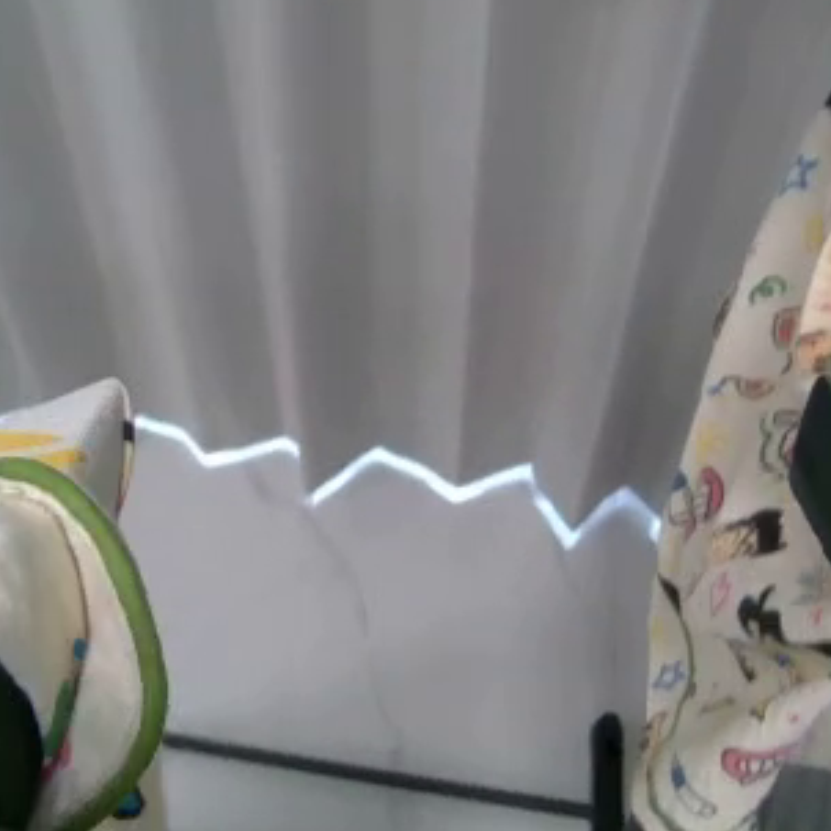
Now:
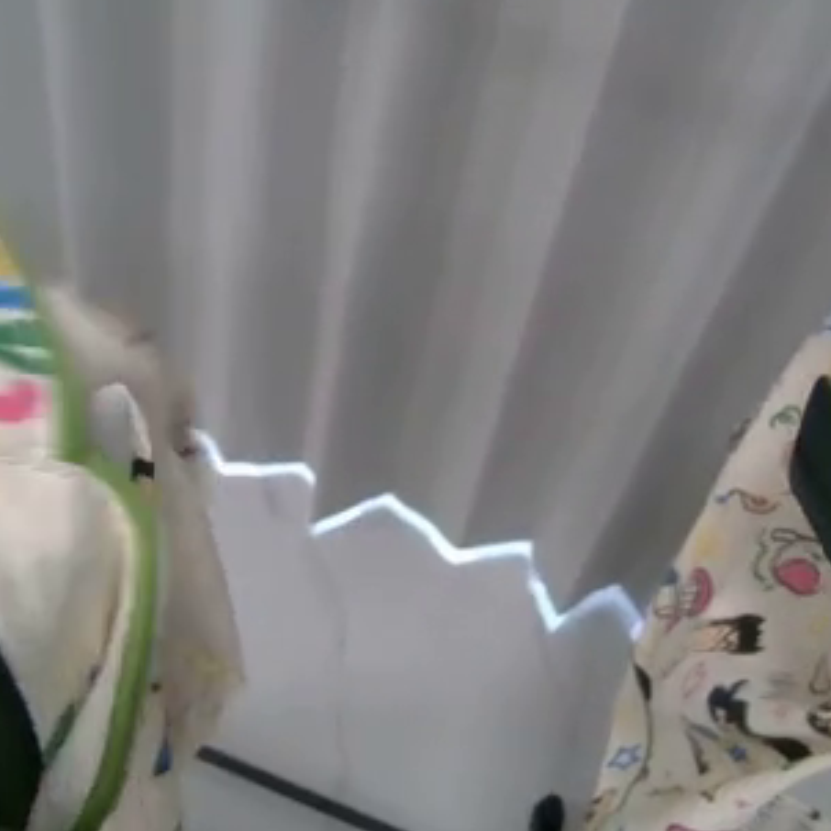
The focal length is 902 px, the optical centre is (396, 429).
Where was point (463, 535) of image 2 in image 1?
[459, 472]
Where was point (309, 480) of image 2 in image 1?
[294, 452]
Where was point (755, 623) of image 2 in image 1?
[773, 518]
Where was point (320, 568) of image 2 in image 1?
[323, 539]
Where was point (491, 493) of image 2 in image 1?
[477, 427]
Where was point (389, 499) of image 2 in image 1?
[378, 453]
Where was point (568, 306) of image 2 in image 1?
[512, 220]
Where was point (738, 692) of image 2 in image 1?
[768, 600]
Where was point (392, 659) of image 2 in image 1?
[417, 615]
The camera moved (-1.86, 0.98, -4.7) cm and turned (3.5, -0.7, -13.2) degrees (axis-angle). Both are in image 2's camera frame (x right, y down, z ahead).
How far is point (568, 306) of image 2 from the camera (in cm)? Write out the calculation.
Same point in image 1: (512, 220)
Lens distortion: small
Without the rotation = (512, 220) rotated by (-3.5, 0.7, 13.2) degrees = (560, 309)
Shift in x = 560 - 568 = -8 px, too small to triangulate
Depth ≈ 116.8 cm
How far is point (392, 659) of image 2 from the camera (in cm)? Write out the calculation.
Same point in image 1: (417, 615)
Lens distortion: small
Without the rotation = (417, 615) rotated by (-3.5, 0.7, 13.2) degrees = (378, 674)
Shift in y = 674 - 659 = 15 px
Pixels from centre = 674 - 429 = 245 px
Depth = (focal length · move down - pixels from centre · move ahead) / shift = (902 · 0.98 - 245 · (-4.7)) / 15 = (883.96 - (-1151.5)) / 15 = 2035.46 / 15 = 135.7 cm
